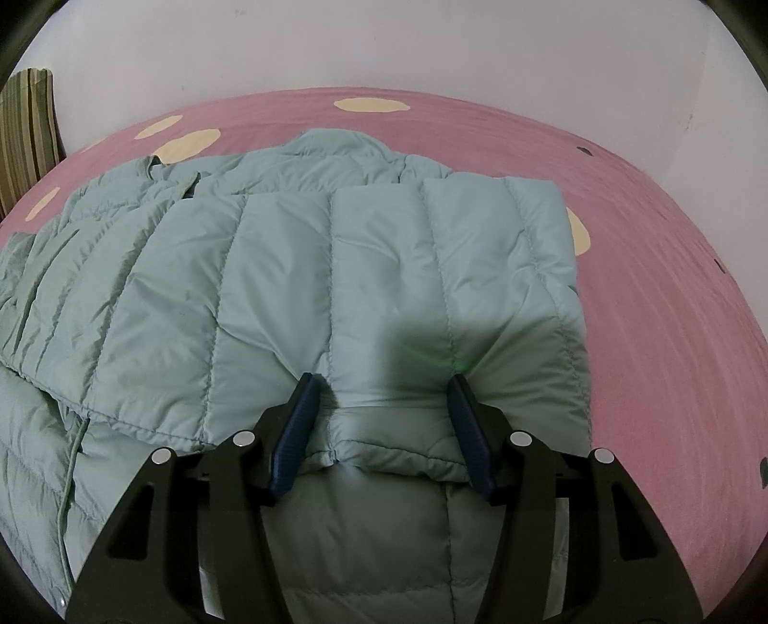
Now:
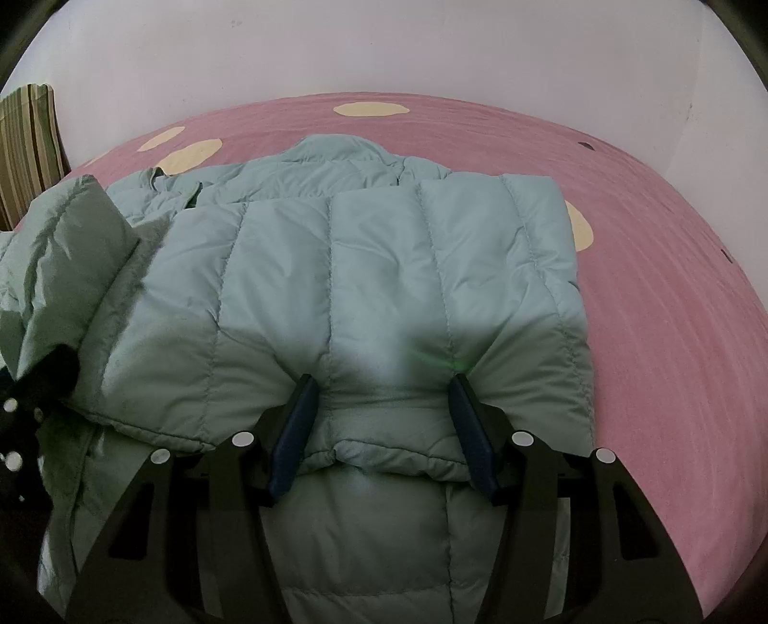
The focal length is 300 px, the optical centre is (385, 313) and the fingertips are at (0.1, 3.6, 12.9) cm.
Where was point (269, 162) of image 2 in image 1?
[268, 154]
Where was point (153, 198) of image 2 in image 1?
[149, 187]
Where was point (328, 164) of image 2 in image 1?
[329, 159]
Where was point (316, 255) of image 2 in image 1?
[317, 251]
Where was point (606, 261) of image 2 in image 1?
[602, 266]
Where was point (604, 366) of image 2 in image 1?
[599, 370]
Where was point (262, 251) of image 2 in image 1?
[262, 245]
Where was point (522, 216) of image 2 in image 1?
[524, 219]
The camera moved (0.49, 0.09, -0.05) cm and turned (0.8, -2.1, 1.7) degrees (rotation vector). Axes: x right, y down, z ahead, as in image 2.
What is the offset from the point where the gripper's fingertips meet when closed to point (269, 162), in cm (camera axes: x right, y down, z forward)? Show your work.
In image 1: (268, 154)
Lens distortion: too large to triangulate
Depth by eye ≈ 19.7 cm
Right of the camera ≈ -9.0 cm
Down from the camera ≈ -11.7 cm
Offset = (right, down, depth) - fingertips = (-9.0, -11.7, 19.7) - (0.1, 3.6, 12.9) = (-9.1, -15.3, 6.8) cm
If I closed now, would that point be between the fingertips? no
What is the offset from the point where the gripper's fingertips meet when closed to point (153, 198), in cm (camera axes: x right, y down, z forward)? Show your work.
In image 1: (149, 187)
Lens distortion: too large to triangulate
Depth by eye ≈ 16.8 cm
Right of the camera ≈ -18.2 cm
Down from the camera ≈ -9.0 cm
Offset = (right, down, depth) - fingertips = (-18.2, -9.0, 16.8) - (0.1, 3.6, 12.9) = (-18.3, -12.6, 3.9) cm
If I closed now, would that point be between the fingertips? no
